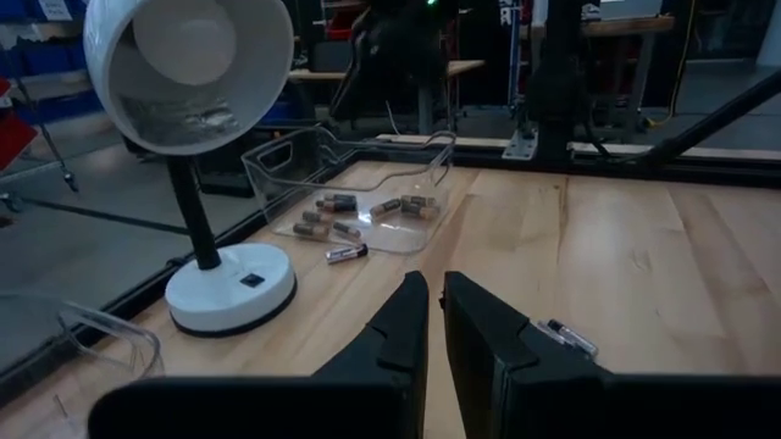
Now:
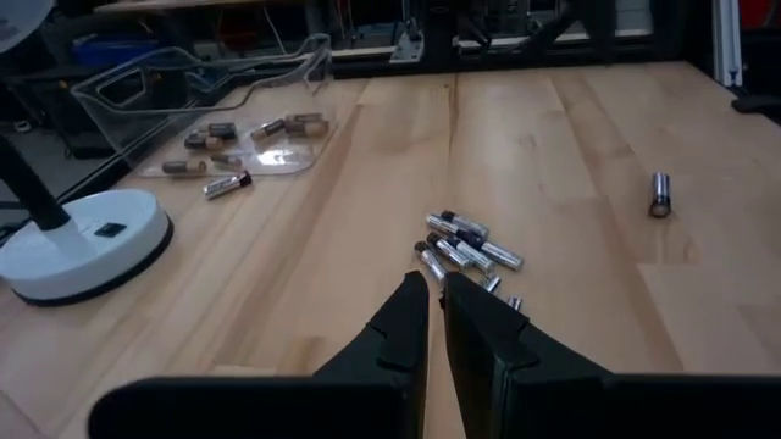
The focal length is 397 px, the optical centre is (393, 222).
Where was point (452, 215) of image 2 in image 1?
[559, 325]
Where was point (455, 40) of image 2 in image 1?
[570, 144]
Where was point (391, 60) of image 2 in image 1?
[503, 155]
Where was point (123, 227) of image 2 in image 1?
[262, 280]
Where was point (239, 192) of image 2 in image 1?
[355, 262]
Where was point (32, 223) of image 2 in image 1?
[194, 262]
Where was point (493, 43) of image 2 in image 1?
[608, 150]
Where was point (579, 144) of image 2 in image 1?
[700, 271]
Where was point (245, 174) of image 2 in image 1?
[364, 248]
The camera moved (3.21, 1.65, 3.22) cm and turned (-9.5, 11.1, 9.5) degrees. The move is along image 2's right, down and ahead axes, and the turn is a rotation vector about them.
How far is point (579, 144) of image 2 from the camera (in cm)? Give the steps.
In image 1: (700, 271)
Lens distortion: small
Without the rotation = (700, 271) rotated by (9.5, -11.1, -9.5) degrees = (591, 164)
Shift in y = 164 - 144 = 20 px
Pixels from centre = 164 - 222 = -58 px
Depth = (focal length * move down - pixels from centre * move ahead) / shift = (397 * 1.65 - (-58) * 3.22) / 20 = (655.05 - (-186.76)) / 20 = 841.81 / 20 = 42.1 cm
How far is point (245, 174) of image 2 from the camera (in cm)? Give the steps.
In image 1: (364, 248)
Lens distortion: small
Without the rotation = (364, 248) rotated by (9.5, -11.1, -9.5) degrees = (284, 193)
Shift in x = 284 - 245 = 39 px
Pixels from centre = 284 - 393 = -109 px
Depth = (focal length * move right - pixels from centre * move ahead) / shift = (397 * 3.21 - (-109) * 3.22) / 39 = (1274.37 - (-350.98)) / 39 = 1625.35 / 39 = 41.7 cm
